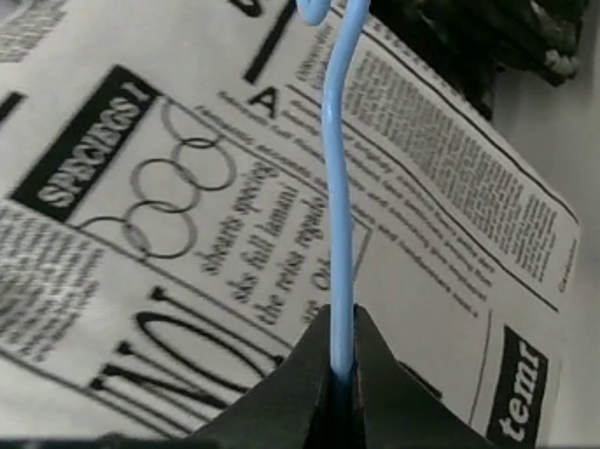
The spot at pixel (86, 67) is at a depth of 21.3 cm.
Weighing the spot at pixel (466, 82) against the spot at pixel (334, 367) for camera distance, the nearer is the spot at pixel (334, 367).
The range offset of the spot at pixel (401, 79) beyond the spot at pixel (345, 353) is 17.2 cm.
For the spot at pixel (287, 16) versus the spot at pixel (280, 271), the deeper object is the spot at pixel (287, 16).
